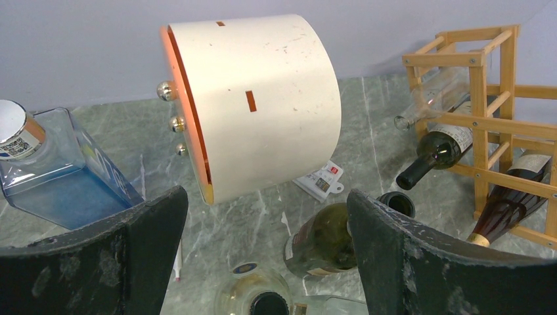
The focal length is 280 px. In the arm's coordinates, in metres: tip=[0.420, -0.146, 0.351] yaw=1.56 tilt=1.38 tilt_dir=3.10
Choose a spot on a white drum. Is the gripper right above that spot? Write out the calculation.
White drum: pixel (262, 104)
Going straight down, the gripper lands at: (234, 269)
Error right in the picture ≈ 0.006 m
Error up in the picture ≈ 0.136 m
Picture right, in the arm's axes = (cos(yaw), sin(yaw)) = (cos(1.56), sin(1.56)) = (0.011, 1.000)
Picture up, in the arm's axes = (-sin(yaw), cos(yaw)) = (-1.000, 0.011)
Move = error right · picture right + error up · picture up = 0.006 · (0.011, 1.000) + 0.136 · (-1.000, 0.011) = (-0.136, 0.007) m
Target = tip + move = (0.420, -0.146) + (-0.136, 0.007) = (0.284, -0.139) m
Length of the move = √((-0.136)² + 0.007²) = 0.136 m
Lined up (within 0.02 m)? 0.136 ≥ 0.02, so no
